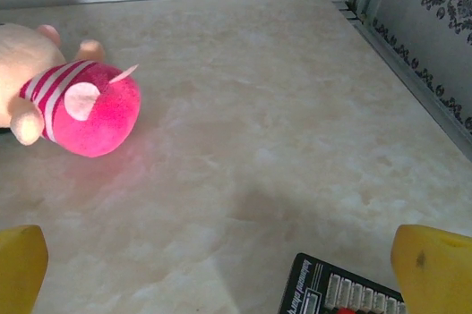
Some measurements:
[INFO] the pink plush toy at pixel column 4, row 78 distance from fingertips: 0.256m.
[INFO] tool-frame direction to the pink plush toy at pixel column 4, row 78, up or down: Down.
